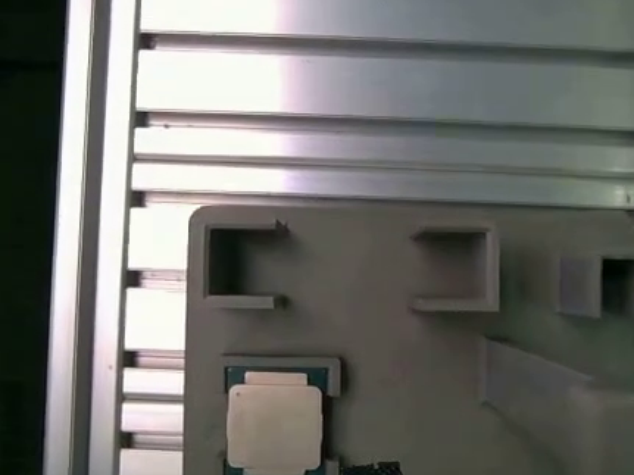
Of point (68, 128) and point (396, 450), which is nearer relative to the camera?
point (396, 450)

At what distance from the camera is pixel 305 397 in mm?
264

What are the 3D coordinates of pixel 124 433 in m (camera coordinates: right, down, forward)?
(-0.096, 0.098, 0.289)

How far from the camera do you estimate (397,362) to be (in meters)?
0.28

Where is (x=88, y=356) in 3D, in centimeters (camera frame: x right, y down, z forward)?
(-11.4, 6.0, 29.3)

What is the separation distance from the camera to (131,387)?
290 mm

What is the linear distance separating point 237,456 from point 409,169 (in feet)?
0.52

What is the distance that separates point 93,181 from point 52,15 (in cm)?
103.0

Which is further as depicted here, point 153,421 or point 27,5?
point 27,5

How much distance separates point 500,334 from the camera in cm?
27.7

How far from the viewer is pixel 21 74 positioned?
1.18 m

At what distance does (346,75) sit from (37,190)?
103.8cm

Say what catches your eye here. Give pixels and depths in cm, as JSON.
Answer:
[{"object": "cpu", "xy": [275, 430], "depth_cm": 26.3}, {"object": "grey tray", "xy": [489, 390], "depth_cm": 26.5}]

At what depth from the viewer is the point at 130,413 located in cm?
28.9

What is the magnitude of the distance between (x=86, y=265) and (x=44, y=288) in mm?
958

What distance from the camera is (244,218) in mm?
253

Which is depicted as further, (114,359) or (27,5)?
(27,5)

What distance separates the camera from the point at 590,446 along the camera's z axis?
0.457ft
